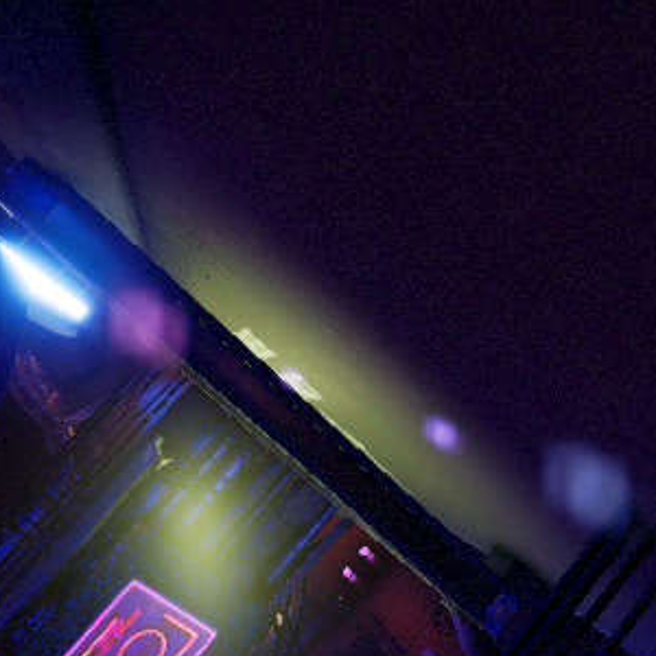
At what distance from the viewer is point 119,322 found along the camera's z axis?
57.6 ft

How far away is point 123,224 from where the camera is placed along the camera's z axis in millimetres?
7179

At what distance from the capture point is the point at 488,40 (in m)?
1.41

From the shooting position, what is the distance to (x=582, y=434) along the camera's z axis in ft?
8.87

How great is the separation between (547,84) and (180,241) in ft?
16.9

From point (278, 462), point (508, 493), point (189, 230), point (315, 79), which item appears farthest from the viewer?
point (278, 462)

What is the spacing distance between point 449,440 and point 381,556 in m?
37.6

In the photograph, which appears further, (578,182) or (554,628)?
(554,628)

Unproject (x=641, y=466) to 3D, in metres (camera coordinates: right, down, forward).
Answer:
(1.18, 0.53, 2.52)

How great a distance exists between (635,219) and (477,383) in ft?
5.85

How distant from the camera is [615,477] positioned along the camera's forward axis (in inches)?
111

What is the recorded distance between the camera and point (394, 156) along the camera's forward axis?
207 cm

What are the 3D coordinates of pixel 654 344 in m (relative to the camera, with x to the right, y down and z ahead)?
(0.86, 0.05, 1.80)

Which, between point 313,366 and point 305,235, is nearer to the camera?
point 305,235

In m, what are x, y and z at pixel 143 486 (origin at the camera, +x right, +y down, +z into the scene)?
(-3.91, 3.46, 14.85)

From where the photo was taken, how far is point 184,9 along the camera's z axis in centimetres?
236

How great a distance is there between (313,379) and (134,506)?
10.5 meters

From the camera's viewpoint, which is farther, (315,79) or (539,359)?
(539,359)

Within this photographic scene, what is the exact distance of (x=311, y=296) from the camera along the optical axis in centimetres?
425

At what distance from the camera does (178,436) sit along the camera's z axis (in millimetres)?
15134

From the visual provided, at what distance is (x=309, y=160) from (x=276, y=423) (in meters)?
3.13

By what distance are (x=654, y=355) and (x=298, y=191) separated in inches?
62.6

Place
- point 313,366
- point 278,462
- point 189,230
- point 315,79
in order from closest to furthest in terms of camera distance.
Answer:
point 315,79
point 189,230
point 313,366
point 278,462
